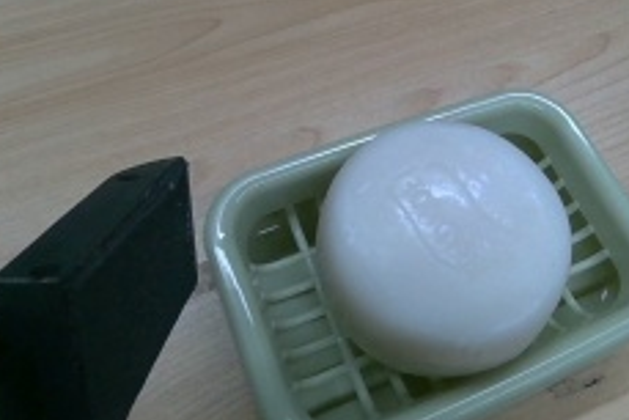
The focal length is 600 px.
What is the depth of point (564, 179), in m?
0.193
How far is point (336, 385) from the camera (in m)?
0.159
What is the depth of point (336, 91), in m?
0.227
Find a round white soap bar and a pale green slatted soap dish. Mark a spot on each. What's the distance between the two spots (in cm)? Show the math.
Round white soap bar: at (443, 234), depth ≈ 14.7 cm
Pale green slatted soap dish: at (350, 413), depth ≈ 15.5 cm
Offset in the image plane ≈ 5.3 cm
Depth offset = 15.5 - 14.7 = 0.8 cm
Distance = √(offset in the image plane² + depth offset²) = √(5.3² + 0.8²) = 5.4 cm
